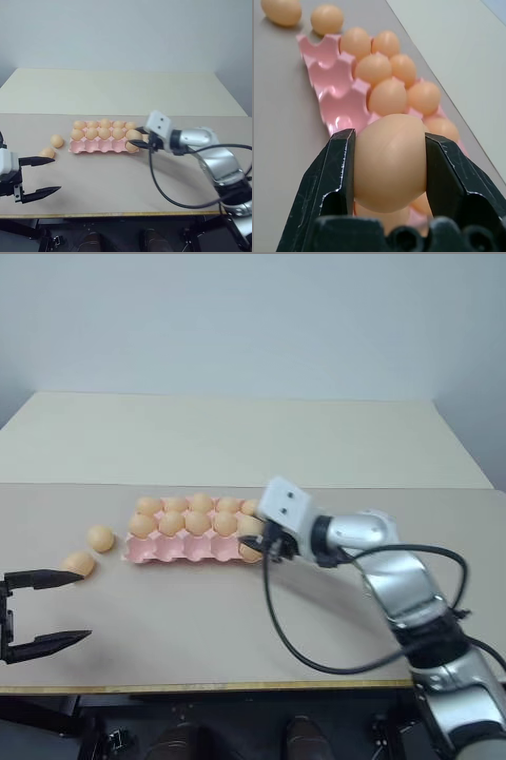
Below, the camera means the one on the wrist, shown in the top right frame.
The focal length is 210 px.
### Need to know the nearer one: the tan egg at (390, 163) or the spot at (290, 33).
The tan egg at (390, 163).

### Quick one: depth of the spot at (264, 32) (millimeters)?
Maybe 259 millimeters.

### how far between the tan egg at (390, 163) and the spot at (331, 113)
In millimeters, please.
It comes to 130 millimeters.

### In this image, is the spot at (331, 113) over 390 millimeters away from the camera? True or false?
false

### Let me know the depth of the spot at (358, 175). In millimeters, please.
Maybe 84 millimeters.

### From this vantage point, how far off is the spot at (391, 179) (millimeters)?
81 millimeters from the camera.

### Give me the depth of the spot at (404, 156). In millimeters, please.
84 millimeters.

